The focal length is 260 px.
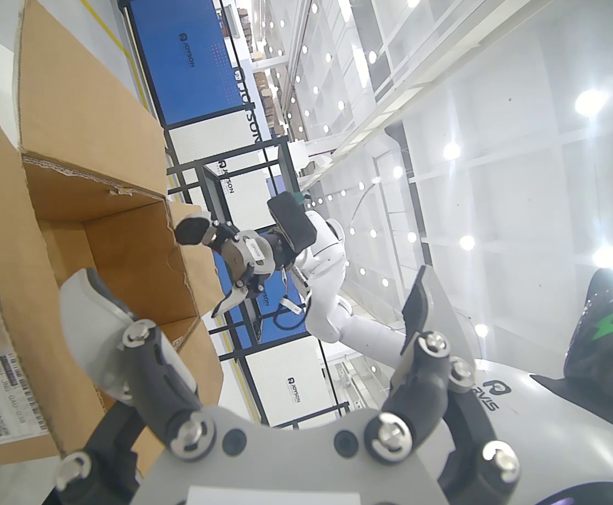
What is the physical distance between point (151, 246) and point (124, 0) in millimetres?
3911

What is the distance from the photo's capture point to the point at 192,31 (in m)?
2.78

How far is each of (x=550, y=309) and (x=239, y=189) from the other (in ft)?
14.40

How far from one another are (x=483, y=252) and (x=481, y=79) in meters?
2.46

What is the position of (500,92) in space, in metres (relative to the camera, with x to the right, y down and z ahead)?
(2.519, -2.076, 3.378)

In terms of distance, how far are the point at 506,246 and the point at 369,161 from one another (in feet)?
10.26

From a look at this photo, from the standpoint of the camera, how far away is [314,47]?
518.7cm

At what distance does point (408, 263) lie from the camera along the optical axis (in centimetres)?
568.0

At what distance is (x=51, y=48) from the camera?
18.6 centimetres

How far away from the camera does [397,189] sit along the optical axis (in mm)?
5384

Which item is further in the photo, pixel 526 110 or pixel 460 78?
pixel 460 78

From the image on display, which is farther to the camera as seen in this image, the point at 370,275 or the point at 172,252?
the point at 370,275

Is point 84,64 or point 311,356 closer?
point 84,64

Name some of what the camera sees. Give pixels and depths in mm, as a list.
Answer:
- box (94, 193): 302 mm

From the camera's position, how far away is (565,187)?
3.05 m

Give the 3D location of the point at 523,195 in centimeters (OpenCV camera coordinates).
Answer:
(285.7, -75.6, 348.1)

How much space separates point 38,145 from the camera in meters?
0.18

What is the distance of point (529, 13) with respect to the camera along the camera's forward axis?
260.1 cm
